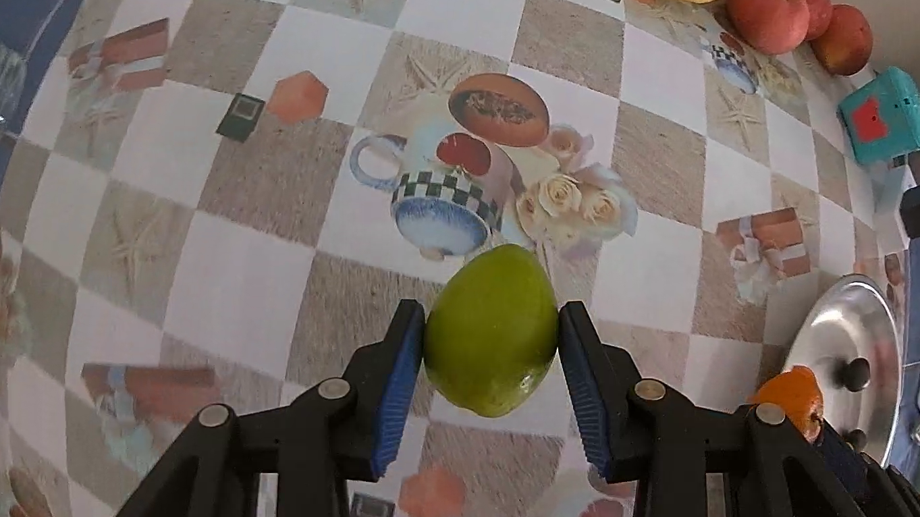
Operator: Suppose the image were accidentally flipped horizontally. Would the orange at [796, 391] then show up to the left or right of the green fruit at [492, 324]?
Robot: left
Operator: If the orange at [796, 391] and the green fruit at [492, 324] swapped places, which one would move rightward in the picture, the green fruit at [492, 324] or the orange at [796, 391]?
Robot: the green fruit
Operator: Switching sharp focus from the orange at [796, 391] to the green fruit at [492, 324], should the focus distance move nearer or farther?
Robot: nearer
